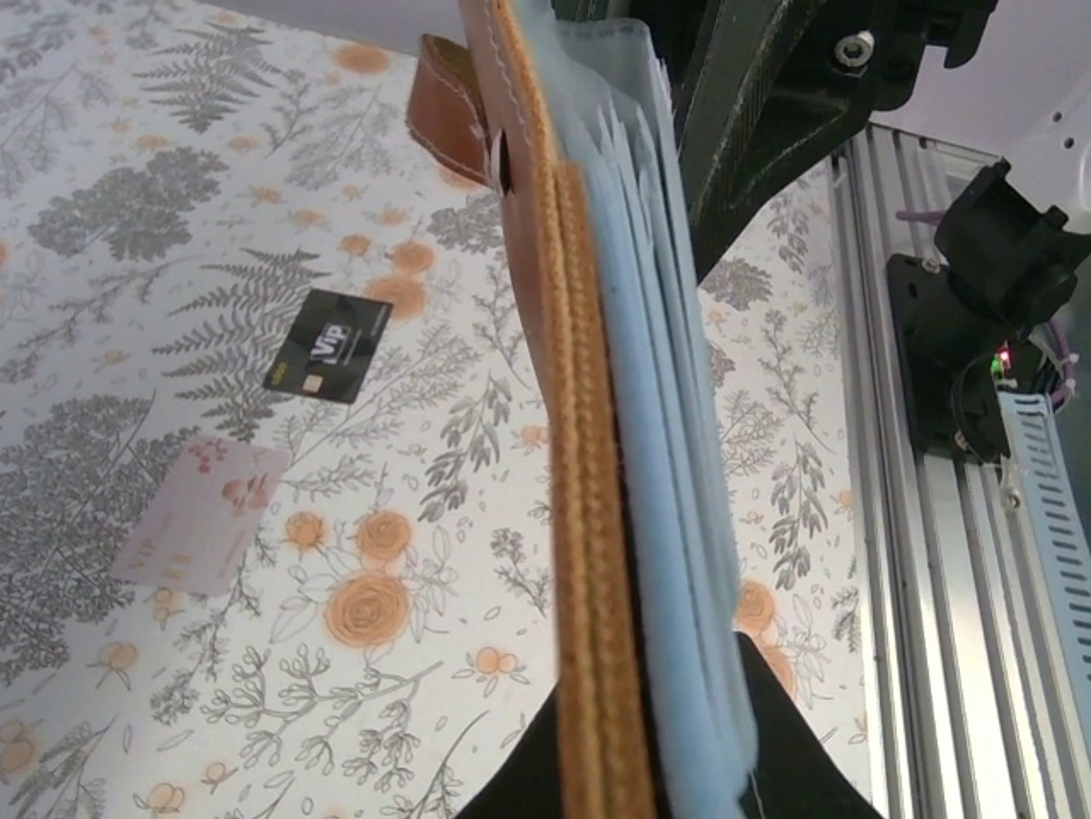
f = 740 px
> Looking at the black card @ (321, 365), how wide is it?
about 53 millimetres
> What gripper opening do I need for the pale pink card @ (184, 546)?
about 55 millimetres
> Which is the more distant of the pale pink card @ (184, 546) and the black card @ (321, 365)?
the black card
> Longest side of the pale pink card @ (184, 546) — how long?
about 83 millimetres
